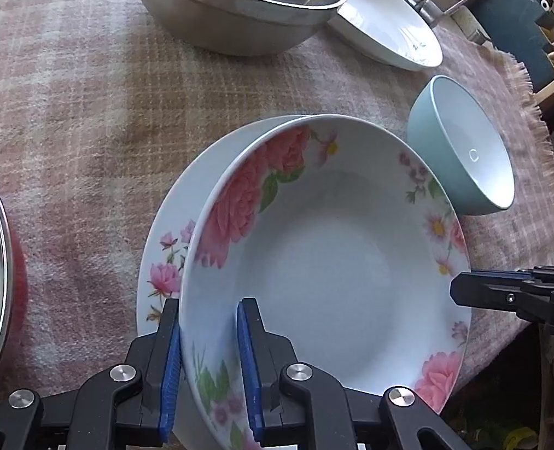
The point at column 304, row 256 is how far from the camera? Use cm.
16.3 cm
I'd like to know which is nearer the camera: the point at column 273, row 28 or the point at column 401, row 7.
The point at column 273, row 28
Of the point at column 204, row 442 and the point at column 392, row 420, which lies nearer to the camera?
The point at column 392, row 420
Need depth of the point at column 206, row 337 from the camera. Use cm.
11.5 cm
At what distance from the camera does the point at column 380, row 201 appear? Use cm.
18.6 cm
